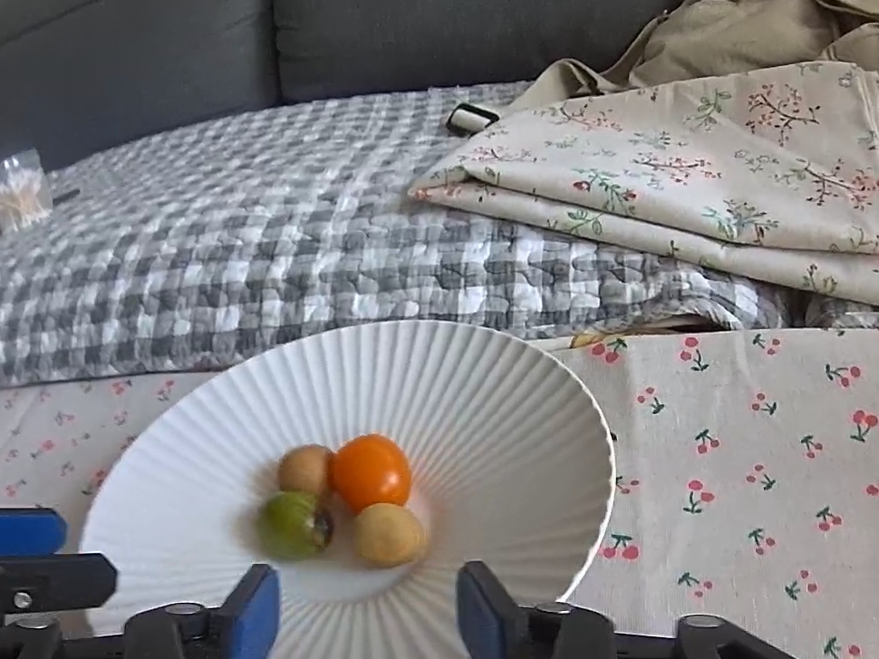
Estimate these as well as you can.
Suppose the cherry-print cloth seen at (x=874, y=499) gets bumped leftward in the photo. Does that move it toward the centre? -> yes
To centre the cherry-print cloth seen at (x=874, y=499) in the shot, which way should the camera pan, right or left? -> right
